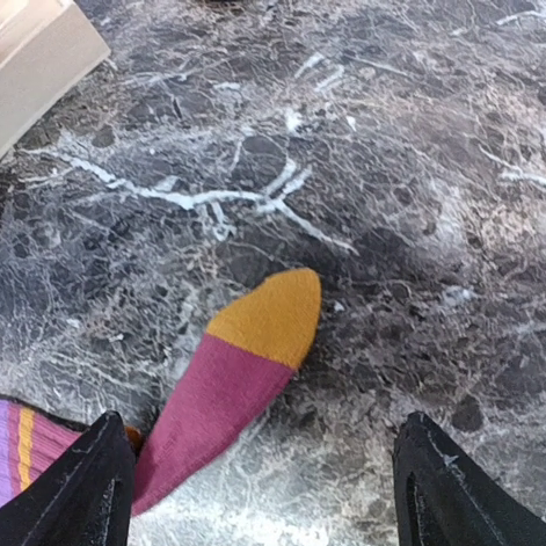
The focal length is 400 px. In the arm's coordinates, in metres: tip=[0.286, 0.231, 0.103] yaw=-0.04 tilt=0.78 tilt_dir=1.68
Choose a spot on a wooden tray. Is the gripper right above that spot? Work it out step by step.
Wooden tray: at (28, 64)
Going straight down, the gripper lands at: (290, 389)
Error right in the image ~ -0.160 m
Error up in the image ~ 0.182 m
Image right, in the arm's axes = (cos(yaw), sin(yaw)) = (cos(-0.04), sin(-0.04)) = (0.999, -0.040)
Image up, in the arm's axes = (-sin(yaw), cos(yaw)) = (0.040, 0.999)
Move = error right * image right + error up * image up = -0.160 * (0.999, -0.040) + 0.182 * (0.040, 0.999) = (-0.153, 0.188) m
Goal = tip + move = (0.286, 0.231) + (-0.153, 0.188) = (0.133, 0.419) m
Distance to move = sqrt((-0.153)**2 + 0.188**2) = 0.242 m
Lined up (within 0.02 m)? 0.242 >= 0.02, so no
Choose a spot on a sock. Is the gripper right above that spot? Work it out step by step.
Sock: at (256, 342)
Going straight down, the gripper lands at: (290, 389)
Error right in the image ~ -0.013 m
Error up in the image ~ 0.018 m
Image right, in the arm's axes = (cos(yaw), sin(yaw)) = (cos(-0.04), sin(-0.04)) = (0.999, -0.040)
Image up, in the arm's axes = (-sin(yaw), cos(yaw)) = (0.040, 0.999)
Move = error right * image right + error up * image up = -0.013 * (0.999, -0.040) + 0.018 * (0.040, 0.999) = (-0.012, 0.019) m
Goal = tip + move = (0.286, 0.231) + (-0.012, 0.019) = (0.274, 0.250) m
Distance to move = sqrt((-0.012)**2 + 0.019**2) = 0.022 m
Lined up (within 0.02 m)? 0.022 >= 0.02, so no
